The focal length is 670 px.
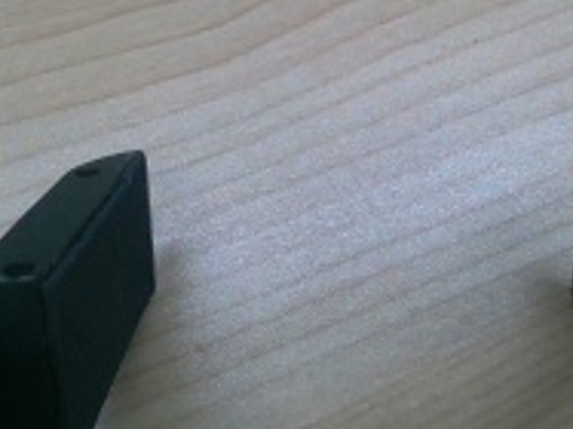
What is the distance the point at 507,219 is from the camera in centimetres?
11.2

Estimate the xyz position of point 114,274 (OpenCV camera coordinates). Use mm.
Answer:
(-20, 7, 80)

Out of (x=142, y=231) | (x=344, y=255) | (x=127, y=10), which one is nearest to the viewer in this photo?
(x=142, y=231)

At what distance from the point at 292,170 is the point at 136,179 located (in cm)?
3.6

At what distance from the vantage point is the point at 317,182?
4.56 inches

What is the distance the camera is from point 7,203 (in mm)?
115

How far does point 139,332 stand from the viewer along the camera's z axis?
0.11m

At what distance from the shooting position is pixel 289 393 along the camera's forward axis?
3.99 inches

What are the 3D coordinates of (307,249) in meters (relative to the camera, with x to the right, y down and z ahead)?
(0.004, 0.006, 0.111)

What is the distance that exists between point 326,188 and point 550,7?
0.06m

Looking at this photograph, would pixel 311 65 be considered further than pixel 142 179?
Yes

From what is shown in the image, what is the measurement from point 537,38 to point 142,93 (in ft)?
0.26

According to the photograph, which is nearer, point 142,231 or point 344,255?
point 142,231

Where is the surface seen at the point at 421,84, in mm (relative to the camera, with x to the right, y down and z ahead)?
(26, -25, 124)

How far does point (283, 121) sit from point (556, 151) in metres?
0.05

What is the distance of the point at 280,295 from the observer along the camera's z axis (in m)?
0.11

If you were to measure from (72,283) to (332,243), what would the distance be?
0.05 metres

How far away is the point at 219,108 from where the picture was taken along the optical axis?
0.12 meters

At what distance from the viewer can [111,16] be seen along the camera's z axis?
0.433 feet

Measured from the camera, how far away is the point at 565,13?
0.13m

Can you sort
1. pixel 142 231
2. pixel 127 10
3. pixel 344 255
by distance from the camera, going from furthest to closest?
pixel 127 10 → pixel 344 255 → pixel 142 231

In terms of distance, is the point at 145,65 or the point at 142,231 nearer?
the point at 142,231

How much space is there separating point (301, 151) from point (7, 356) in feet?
0.21
